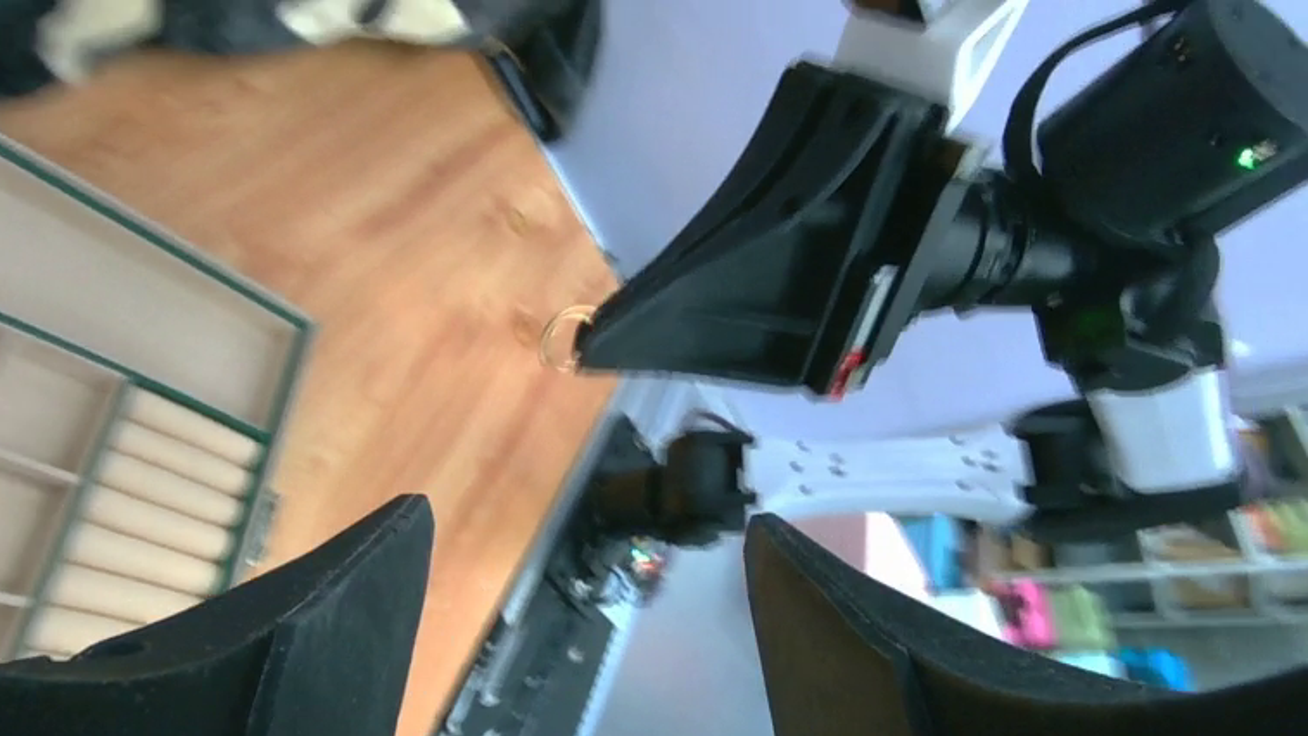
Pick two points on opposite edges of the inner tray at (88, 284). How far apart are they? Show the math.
True size ≈ 5.8 cm
Edge pixels: (81, 346), (138, 234)
Size in the image = √((138 − 81)² + (346 − 234)²) = 126 px
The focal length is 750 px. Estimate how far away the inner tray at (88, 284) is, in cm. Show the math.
Distance from the camera = focal length × true size ÷ size in the image = 750 × 5.8 ÷ 126 = 34.5 cm
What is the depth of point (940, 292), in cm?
26.5
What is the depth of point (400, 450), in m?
0.502
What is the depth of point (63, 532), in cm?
28.9
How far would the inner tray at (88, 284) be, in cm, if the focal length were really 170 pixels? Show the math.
Distance from the camera = focal length × true size ÷ size in the image = 170 × 5.8 ÷ 126 = 7.8 cm
